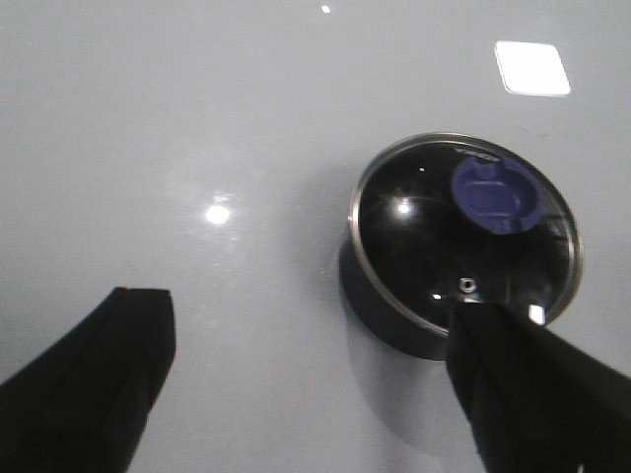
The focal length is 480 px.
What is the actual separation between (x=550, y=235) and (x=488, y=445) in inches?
12.43

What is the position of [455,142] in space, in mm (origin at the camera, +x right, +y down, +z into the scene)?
(114, -59, 397)

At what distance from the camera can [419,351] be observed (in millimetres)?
366

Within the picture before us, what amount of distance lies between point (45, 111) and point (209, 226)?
0.655ft

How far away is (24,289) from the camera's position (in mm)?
381

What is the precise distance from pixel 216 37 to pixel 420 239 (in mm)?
350

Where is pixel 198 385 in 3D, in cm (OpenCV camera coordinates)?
(-8.8, 12.8, 36.2)

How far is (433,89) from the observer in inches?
21.47

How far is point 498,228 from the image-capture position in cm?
30.6

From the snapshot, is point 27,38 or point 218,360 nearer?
point 218,360

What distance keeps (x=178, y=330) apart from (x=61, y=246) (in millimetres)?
123

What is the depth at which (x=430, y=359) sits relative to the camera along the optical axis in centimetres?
38.4

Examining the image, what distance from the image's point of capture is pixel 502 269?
336 millimetres

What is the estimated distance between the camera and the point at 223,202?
17.37 inches

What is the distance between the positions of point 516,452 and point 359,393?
1.030ft

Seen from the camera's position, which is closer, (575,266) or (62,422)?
(62,422)

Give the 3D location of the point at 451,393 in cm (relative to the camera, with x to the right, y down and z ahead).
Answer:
(10.6, 14.0, 38.1)

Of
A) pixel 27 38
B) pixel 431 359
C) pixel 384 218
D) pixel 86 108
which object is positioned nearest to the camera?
pixel 384 218

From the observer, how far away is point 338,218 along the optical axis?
44.8cm

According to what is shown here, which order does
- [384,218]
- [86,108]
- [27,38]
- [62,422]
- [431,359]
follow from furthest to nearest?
[27,38] > [86,108] > [431,359] > [384,218] > [62,422]

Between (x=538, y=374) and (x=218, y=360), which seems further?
(x=218, y=360)

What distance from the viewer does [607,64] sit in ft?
1.987

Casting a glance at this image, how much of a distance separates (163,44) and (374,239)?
0.343 m
